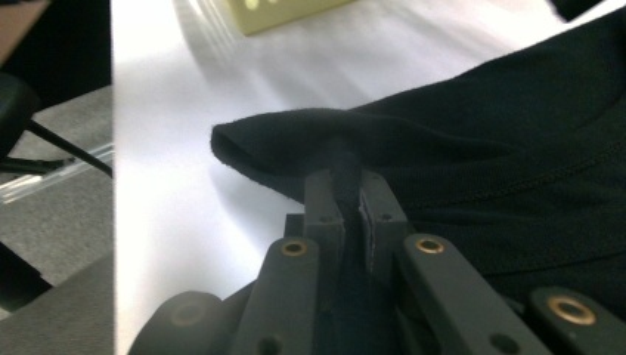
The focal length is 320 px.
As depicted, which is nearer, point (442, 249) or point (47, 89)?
point (442, 249)

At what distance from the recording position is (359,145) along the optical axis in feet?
0.490

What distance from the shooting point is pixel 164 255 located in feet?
0.451

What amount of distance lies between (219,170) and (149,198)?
0.036m

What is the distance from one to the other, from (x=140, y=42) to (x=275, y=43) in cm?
11.2

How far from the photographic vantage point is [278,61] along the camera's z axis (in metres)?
0.209

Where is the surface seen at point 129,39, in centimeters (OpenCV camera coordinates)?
(-14.6, -11.0, 25.4)

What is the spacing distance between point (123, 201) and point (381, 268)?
134 millimetres

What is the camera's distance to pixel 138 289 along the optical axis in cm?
13.0

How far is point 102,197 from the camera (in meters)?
1.070

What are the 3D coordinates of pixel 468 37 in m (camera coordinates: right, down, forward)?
(0.097, -0.087, 0.198)

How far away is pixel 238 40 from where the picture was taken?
9.08 inches

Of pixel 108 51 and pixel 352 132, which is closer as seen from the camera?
pixel 352 132

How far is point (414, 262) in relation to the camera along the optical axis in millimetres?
70

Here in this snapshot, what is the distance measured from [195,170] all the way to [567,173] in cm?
16.9

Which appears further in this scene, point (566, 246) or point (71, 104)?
point (71, 104)

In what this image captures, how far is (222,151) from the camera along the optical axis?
0.496 feet
